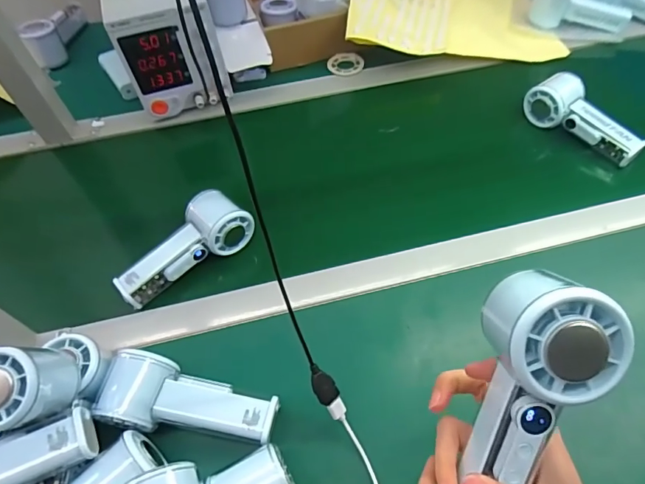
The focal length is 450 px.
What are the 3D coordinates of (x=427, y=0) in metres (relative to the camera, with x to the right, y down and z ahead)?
(0.178, -0.408, 0.751)

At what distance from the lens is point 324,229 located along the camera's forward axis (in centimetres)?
93.9

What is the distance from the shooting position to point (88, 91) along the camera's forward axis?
898 millimetres

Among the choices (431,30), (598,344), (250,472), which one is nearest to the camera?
(598,344)

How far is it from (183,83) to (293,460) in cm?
50.9

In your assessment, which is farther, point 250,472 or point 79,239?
point 79,239

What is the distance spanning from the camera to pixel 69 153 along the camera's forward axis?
68.7 centimetres

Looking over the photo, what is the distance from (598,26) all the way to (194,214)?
0.724 metres

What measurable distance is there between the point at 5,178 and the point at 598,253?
0.985 metres

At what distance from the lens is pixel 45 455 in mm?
345

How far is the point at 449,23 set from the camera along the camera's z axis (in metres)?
0.706

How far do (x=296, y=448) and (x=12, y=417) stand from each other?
21.7 cm

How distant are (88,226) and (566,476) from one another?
1.030m

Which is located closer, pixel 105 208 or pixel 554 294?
pixel 554 294

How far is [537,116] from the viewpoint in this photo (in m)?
0.608

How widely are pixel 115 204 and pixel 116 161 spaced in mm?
76

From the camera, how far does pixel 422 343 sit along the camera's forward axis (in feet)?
1.487

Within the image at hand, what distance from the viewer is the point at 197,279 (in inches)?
20.79

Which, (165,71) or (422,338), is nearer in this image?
(422,338)

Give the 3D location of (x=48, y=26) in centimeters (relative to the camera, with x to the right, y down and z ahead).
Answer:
(-45.0, -35.4, 76.5)

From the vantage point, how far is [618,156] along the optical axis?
55.6 cm

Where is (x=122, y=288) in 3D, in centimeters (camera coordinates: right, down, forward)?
(-20.8, 4.8, 48.2)

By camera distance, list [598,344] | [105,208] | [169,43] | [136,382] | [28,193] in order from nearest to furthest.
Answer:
[598,344], [136,382], [169,43], [105,208], [28,193]
